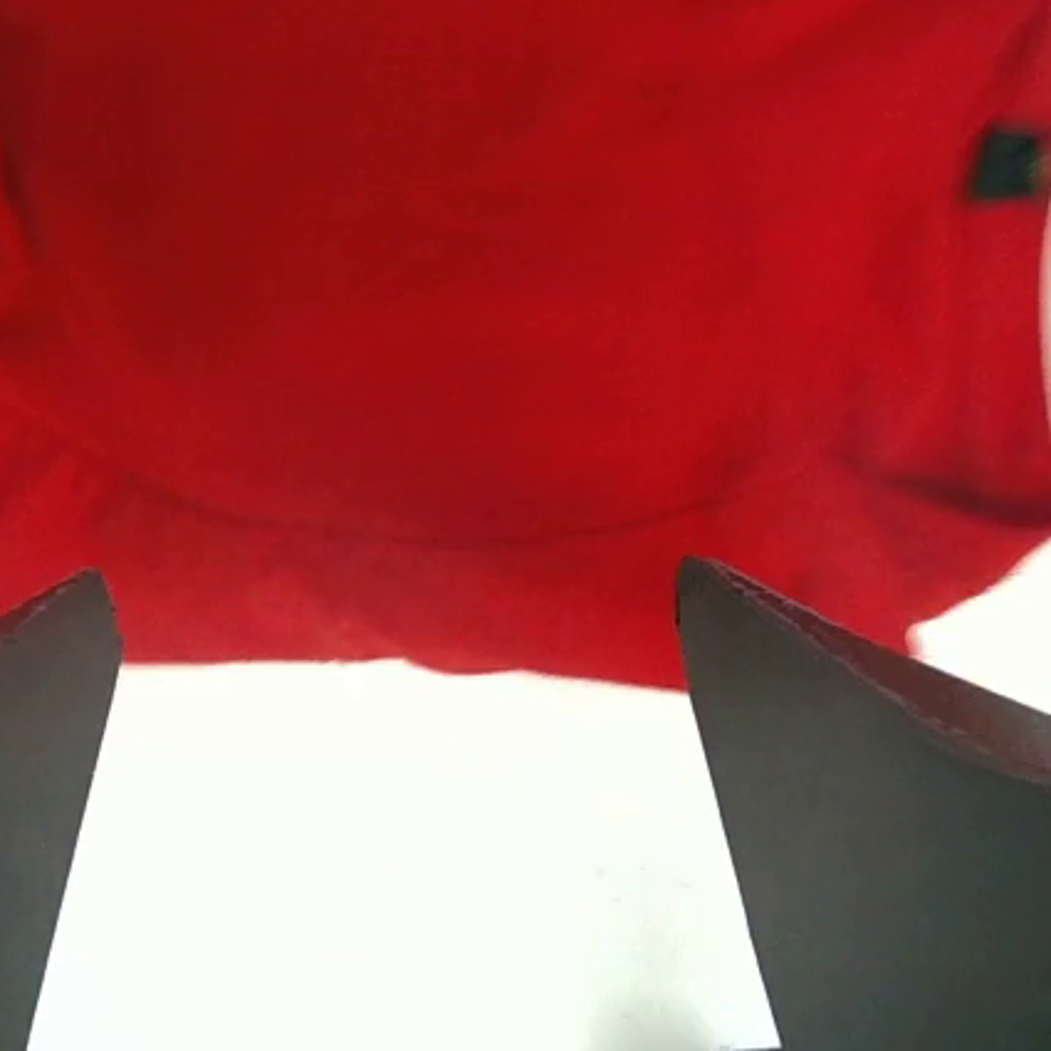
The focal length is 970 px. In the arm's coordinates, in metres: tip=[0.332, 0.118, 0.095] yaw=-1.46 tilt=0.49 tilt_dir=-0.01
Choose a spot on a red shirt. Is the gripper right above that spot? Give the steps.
Red shirt: pixel (354, 236)
Where the gripper would land: (379, 419)
Error right in the image ≈ -0.005 m
Error up in the image ≈ 0.041 m
Image right, in the arm's axes = (cos(yaw), sin(yaw)) = (cos(-1.46), sin(-1.46)) = (0.111, -0.994)
Image up, in the arm's axes = (-sin(yaw), cos(yaw)) = (0.994, 0.111)
Move = error right * image right + error up * image up = -0.005 * (0.111, -0.994) + 0.041 * (0.994, 0.111) = (0.040, 0.010) m
Target = tip + move = (0.332, 0.118) + (0.040, 0.010) = (0.372, 0.128) m
Length of the move = sqrt(0.040^2 + 0.010^2) = 0.041 m
Lined up (within 0.02 m)? 0.041 >= 0.02, so no
